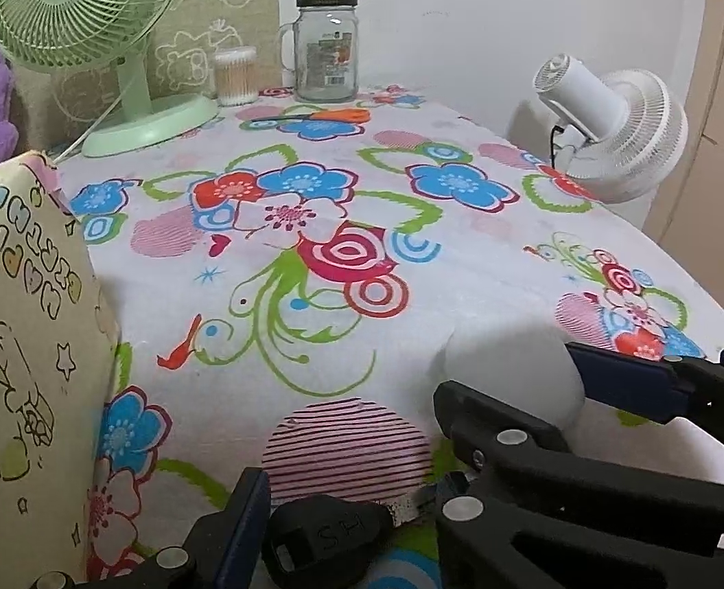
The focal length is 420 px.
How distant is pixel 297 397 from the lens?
15.2cm

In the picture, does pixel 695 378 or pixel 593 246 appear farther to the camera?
pixel 593 246

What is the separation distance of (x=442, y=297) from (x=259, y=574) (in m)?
0.14

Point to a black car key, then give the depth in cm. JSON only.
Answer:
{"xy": [328, 541], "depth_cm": 9.9}

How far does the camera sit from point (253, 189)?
0.29 m

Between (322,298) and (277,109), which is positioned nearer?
(322,298)

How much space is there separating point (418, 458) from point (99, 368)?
127 millimetres

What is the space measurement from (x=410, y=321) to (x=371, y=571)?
0.354 ft

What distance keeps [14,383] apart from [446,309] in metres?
0.17

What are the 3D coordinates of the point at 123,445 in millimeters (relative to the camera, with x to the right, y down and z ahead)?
(-89, 53, 131)

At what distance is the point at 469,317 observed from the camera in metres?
0.19

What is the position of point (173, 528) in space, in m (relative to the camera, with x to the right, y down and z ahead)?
(-0.060, 0.072, 0.109)

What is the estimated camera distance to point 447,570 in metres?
0.06

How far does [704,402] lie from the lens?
93mm

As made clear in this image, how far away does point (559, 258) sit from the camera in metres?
0.23

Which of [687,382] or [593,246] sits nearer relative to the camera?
[687,382]

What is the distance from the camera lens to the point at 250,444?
0.446ft

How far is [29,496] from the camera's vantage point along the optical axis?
0.243ft
